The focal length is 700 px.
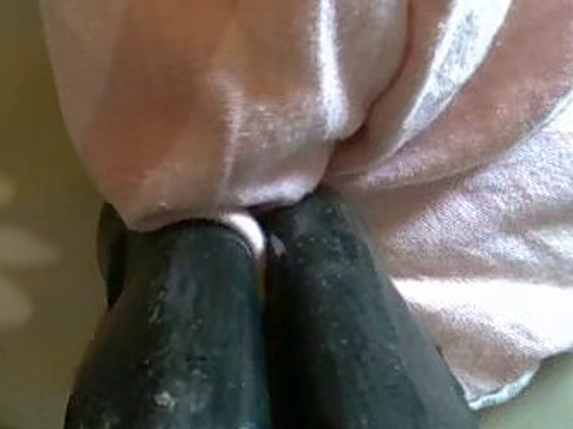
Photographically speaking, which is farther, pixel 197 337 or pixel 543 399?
pixel 543 399

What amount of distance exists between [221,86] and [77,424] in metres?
0.034

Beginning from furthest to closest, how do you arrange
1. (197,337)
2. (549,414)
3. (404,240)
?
(549,414) → (404,240) → (197,337)

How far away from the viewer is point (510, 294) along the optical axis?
0.114 metres

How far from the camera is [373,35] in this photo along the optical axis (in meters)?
0.069

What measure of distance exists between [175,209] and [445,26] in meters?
0.034

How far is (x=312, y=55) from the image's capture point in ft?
0.217

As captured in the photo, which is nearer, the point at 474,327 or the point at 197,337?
the point at 197,337

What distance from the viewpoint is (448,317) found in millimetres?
109

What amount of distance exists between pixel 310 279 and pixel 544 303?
64 mm

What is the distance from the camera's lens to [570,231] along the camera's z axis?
11.2 cm

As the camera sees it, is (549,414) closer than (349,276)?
No

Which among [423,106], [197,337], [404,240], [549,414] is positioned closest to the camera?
[197,337]

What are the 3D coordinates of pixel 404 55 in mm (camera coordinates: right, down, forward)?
(12, -17, 74)

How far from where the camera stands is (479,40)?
3.14 inches

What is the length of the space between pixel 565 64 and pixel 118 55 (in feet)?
0.183

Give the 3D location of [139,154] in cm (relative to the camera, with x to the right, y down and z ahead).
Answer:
(-1.6, -0.6, 7.1)

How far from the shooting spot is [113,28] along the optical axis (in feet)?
0.220

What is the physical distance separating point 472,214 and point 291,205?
0.037 m

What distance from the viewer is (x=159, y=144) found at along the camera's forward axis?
70 millimetres

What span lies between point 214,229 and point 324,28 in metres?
0.023

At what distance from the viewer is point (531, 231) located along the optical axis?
0.109 m

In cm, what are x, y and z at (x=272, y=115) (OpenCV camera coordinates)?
(-0.2, -1.0, 6.8)
